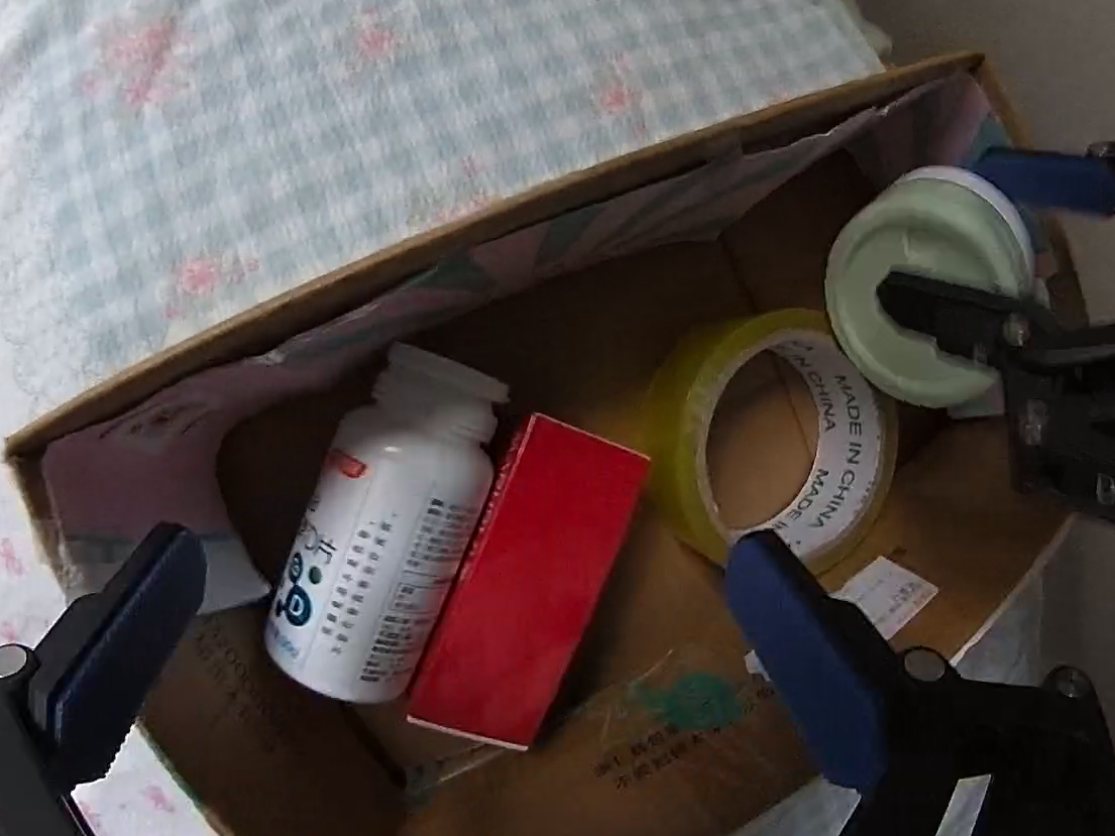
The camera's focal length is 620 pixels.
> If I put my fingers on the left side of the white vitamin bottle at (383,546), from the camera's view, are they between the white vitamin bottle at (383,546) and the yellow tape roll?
no
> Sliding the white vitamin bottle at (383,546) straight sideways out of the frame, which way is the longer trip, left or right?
right
